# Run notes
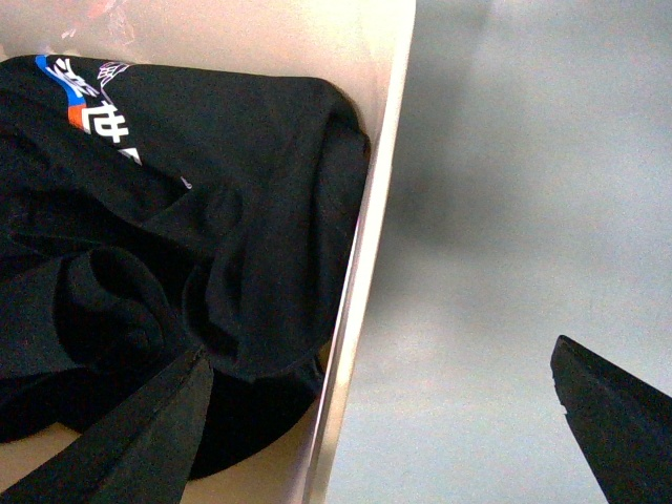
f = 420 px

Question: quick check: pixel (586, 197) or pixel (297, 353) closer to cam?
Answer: Pixel (297, 353)

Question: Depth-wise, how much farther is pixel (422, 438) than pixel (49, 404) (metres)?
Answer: About 0.051 m

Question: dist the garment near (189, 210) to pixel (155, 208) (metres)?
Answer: About 0.024 m

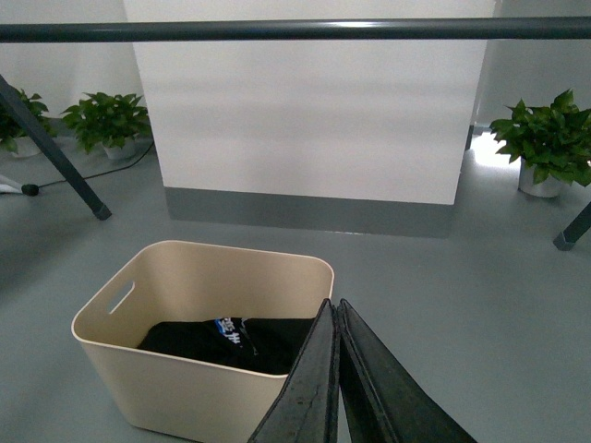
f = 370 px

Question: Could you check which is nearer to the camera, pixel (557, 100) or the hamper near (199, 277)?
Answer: The hamper near (199, 277)

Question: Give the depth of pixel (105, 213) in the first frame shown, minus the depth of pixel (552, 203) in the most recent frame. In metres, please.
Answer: -1.068 m

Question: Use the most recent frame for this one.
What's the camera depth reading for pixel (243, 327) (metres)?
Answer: About 0.718 m

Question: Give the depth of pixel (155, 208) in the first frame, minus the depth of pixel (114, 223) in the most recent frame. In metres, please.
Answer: -0.943 m

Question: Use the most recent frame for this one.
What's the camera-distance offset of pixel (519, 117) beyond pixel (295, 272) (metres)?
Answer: About 0.710 m

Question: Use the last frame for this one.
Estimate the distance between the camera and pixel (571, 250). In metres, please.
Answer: About 1.065 m

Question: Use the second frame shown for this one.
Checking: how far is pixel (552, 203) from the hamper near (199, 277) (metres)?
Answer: About 1.308 m

